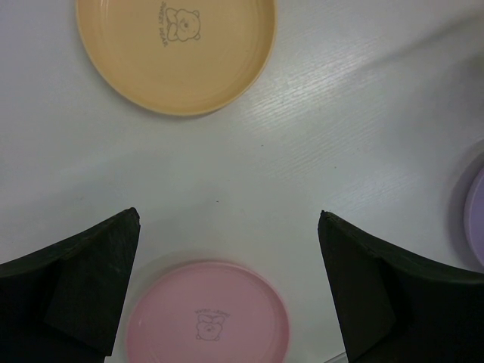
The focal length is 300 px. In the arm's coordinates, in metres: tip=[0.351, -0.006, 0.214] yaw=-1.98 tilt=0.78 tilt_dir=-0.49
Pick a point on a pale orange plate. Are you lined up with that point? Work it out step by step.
Pale orange plate: pixel (182, 57)
Where the gripper would land if lowered vertically: (224, 182)
Gap right in the image: about -0.044 m
Gap up in the image: about 0.139 m
Image right, in the arm's axes = (cos(yaw), sin(yaw)) = (cos(-1.98), sin(-1.98)) = (-0.398, -0.917)
Image up, in the arm's axes = (-sin(yaw), cos(yaw)) = (0.917, -0.398)
Move = gap right * image right + gap up * image up = -0.044 * (-0.398, -0.917) + 0.139 * (0.917, -0.398) = (0.145, -0.015) m
Target = tip + move = (0.351, -0.006) + (0.145, -0.015) = (0.496, -0.021) m
Length of the move = sqrt(0.145^2 + (-0.015)^2) = 0.146 m
Lined up (within 0.02 m)? 0.146 >= 0.02, so no
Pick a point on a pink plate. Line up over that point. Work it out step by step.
Pink plate: pixel (209, 311)
Where the gripper would land if lowered vertically: (224, 182)
Gap right in the image: about -0.022 m
Gap up in the image: about -0.163 m
Image right, in the arm's axes = (cos(yaw), sin(yaw)) = (cos(-1.98), sin(-1.98)) = (-0.398, -0.917)
Image up, in the arm's axes = (-sin(yaw), cos(yaw)) = (0.917, -0.398)
Move = gap right * image right + gap up * image up = -0.022 * (-0.398, -0.917) + (-0.163) * (0.917, -0.398) = (-0.141, 0.085) m
Target = tip + move = (0.351, -0.006) + (-0.141, 0.085) = (0.210, 0.079) m
Length of the move = sqrt((-0.141)^2 + 0.085^2) = 0.165 m
Lined up already (within 0.02 m)? 0.165 >= 0.02, so no
